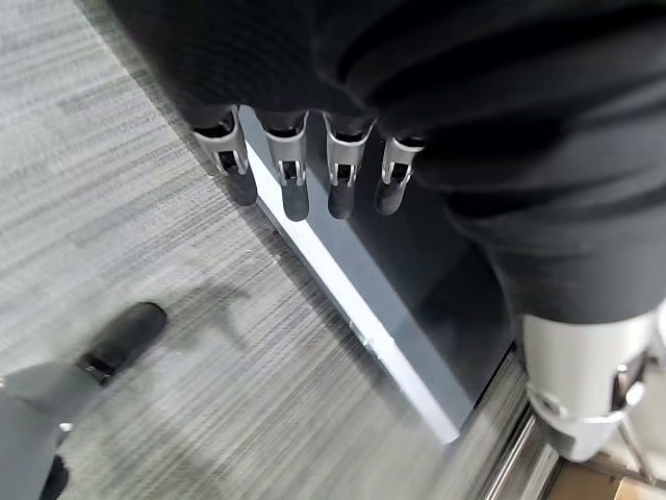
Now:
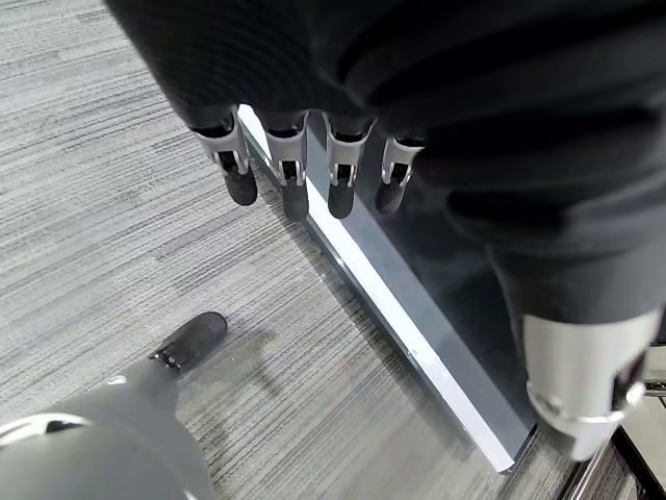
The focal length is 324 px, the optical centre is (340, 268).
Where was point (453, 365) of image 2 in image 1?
[408, 350]
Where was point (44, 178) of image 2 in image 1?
out of view
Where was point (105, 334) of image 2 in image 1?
[21, 335]
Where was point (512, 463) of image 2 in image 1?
[459, 435]
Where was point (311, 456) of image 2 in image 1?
[268, 442]
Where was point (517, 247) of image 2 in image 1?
on the gripper
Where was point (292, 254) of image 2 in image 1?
[242, 234]
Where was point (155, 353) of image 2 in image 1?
[83, 357]
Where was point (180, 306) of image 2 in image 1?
[110, 299]
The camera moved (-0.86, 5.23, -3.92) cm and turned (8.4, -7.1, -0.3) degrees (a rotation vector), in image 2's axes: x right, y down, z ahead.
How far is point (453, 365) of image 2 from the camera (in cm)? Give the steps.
In image 1: (408, 350)
Lens distortion: small
With the camera's turn undone = (408, 350) rotated by (-8.4, 7.1, 0.3) degrees = (455, 407)
Disparity in y = 407 - 365 = 42 px
Pixels from centre = 407 - 268 = 139 px
Depth = (focal length * move down - pixels from centre * move ahead) / disparity = (324 * 5.23 - 139 * (-3.92)) / 42 = (1694.52 - (-544.88)) / 42 = 2239.4 / 42 = 53.3 cm
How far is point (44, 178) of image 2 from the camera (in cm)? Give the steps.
In image 1: out of view, so can't triangulate
Depth by eye ~ 52.6 cm
